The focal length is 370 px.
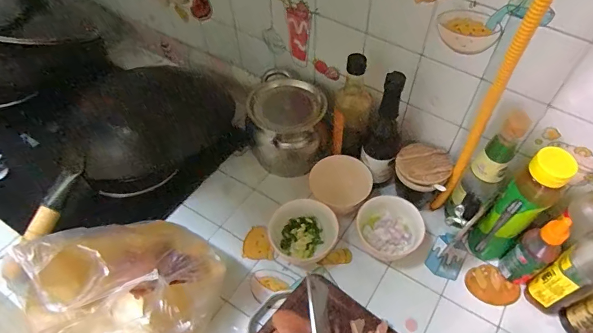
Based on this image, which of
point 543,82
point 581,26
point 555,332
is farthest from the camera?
point 555,332

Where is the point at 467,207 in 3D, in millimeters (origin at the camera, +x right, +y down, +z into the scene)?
(304, 73, 629)

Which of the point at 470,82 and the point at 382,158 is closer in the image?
the point at 470,82

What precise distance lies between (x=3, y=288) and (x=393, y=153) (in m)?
0.682

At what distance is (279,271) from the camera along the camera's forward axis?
0.632 metres

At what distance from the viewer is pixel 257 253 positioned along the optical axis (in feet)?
2.135

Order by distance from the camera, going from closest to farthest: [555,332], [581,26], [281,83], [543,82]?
[581,26] < [543,82] < [555,332] < [281,83]

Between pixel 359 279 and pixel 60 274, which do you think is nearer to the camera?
pixel 60 274

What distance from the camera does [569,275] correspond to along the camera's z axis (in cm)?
47.6

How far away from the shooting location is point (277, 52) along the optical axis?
774 millimetres

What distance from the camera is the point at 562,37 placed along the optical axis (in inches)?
17.16

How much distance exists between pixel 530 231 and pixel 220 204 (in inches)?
21.42

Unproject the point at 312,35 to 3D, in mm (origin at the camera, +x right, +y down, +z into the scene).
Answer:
(31, -236, 692)

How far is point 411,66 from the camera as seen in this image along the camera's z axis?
0.611 m

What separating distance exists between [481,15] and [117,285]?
0.593m

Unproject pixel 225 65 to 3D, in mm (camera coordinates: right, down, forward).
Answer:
(-167, -241, 934)

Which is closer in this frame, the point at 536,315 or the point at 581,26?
the point at 581,26

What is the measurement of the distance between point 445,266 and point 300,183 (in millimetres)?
313

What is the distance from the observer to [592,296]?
0.492 m

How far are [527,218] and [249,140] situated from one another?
0.539 metres

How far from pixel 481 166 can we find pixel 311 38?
37.6 cm

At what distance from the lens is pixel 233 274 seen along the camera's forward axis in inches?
24.15

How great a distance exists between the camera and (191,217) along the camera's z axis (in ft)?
2.287
